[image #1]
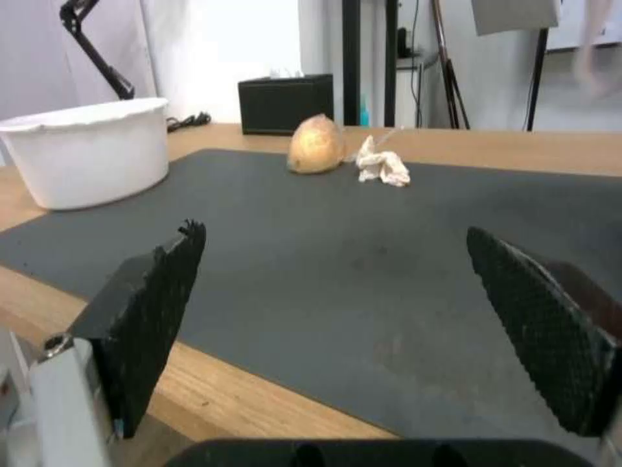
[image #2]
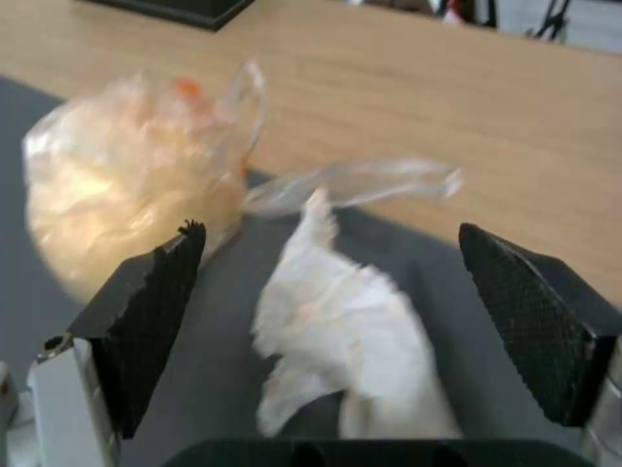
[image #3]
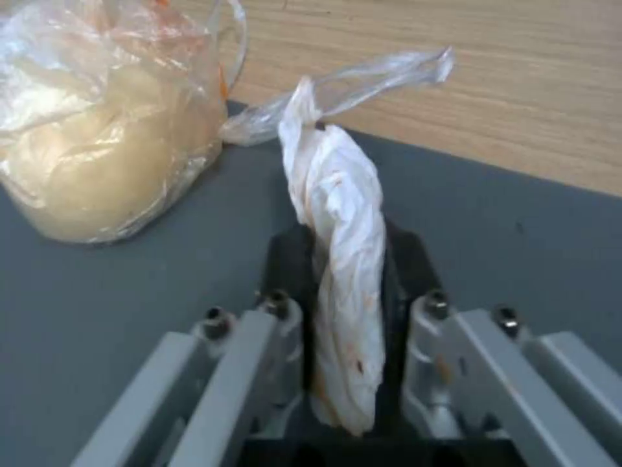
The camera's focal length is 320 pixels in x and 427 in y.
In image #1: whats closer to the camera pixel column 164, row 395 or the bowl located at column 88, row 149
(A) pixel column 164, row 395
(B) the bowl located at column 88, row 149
A
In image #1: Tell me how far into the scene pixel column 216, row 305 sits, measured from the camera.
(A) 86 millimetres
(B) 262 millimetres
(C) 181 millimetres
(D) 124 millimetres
B
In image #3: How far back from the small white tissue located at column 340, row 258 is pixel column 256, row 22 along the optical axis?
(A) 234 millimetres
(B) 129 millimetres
B
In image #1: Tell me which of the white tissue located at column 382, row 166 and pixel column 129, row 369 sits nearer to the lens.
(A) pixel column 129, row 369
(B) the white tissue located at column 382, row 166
A
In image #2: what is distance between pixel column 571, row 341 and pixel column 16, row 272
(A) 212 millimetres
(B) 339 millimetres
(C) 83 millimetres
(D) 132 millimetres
A
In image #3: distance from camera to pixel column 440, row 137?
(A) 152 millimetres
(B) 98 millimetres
A
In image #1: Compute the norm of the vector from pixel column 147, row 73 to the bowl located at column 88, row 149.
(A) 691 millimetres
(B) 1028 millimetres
A
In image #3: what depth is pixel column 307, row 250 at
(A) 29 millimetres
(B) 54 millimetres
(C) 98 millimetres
C
